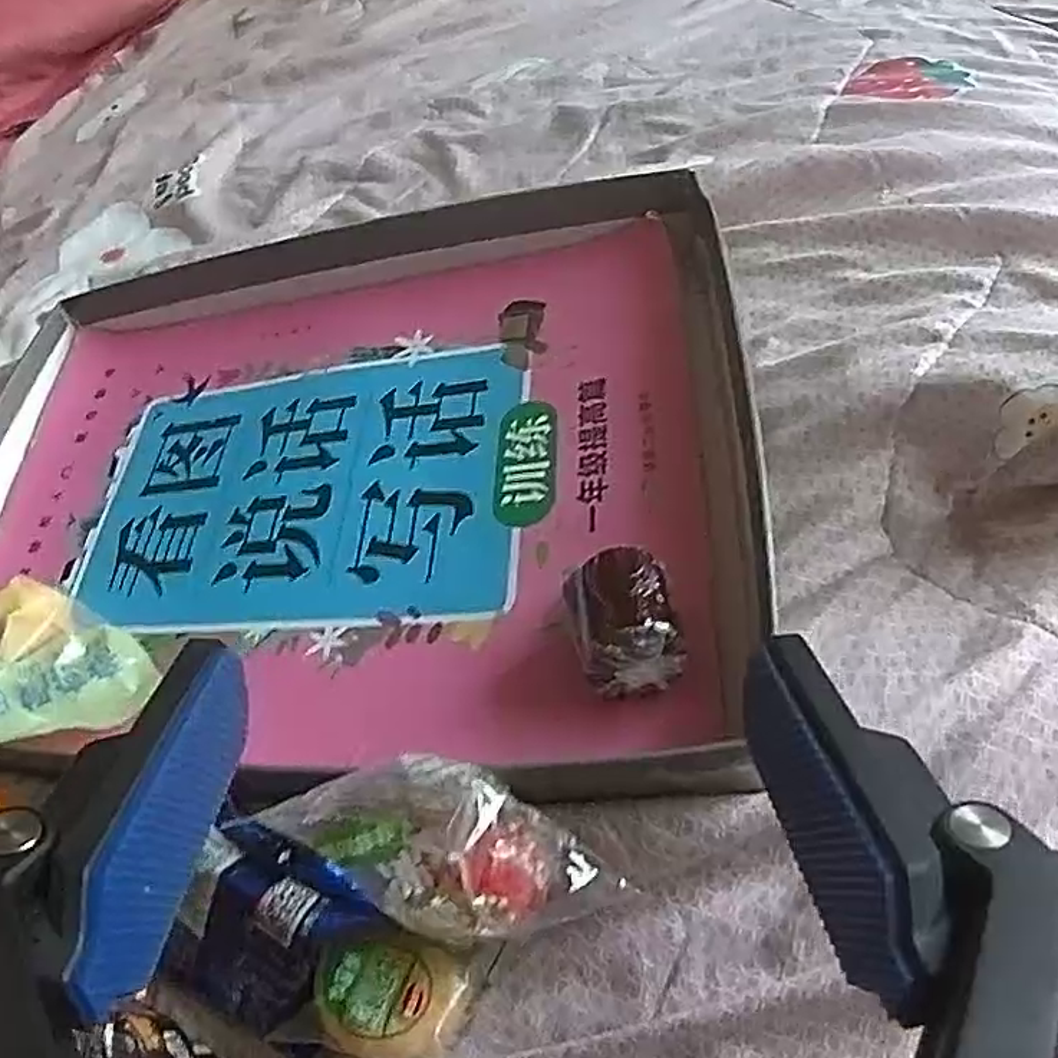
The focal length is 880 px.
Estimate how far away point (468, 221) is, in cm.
35.0
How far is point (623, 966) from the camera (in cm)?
17.4
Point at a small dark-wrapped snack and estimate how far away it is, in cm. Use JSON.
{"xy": [628, 602], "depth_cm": 20.6}
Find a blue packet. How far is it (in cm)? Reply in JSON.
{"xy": [283, 925], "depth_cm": 16.8}
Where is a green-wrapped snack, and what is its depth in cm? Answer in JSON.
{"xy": [39, 666], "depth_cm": 25.0}
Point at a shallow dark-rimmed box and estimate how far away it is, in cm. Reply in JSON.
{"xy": [742, 419], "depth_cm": 24.8}
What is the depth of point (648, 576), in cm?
21.3
